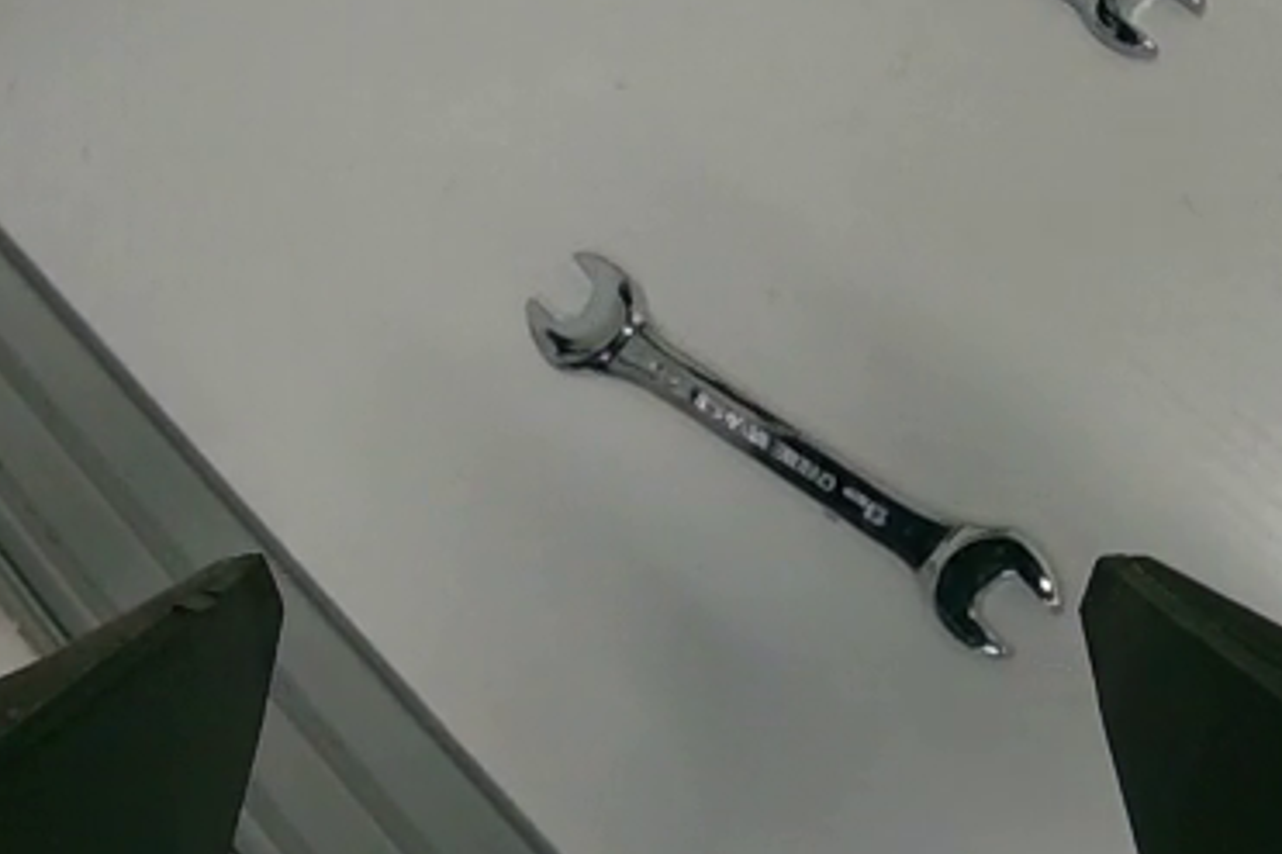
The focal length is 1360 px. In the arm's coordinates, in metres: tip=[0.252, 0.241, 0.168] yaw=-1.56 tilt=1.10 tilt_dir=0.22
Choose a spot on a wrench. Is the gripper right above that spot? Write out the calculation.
Wrench: pixel (958, 558)
Going straight down, the gripper lands at: (987, 630)
Gap right in the image: about -0.005 m
Gap up in the image: about 0.016 m
Image right, in the arm's axes = (cos(yaw), sin(yaw)) = (cos(-1.56), sin(-1.56)) = (0.011, -1.000)
Image up, in the arm's axes = (-sin(yaw), cos(yaw)) = (1.000, 0.011)
Move = gap right * image right + gap up * image up = -0.005 * (0.011, -1.000) + 0.016 * (1.000, 0.011) = (0.016, 0.005) m
New position = tip + move = (0.252, 0.241) + (0.016, 0.005) = (0.268, 0.246) m
Distance to move = sqrt(0.016^2 + 0.005^2) = 0.017 m
Lined up (within 0.02 m)? 0.017 < 0.02, so yes
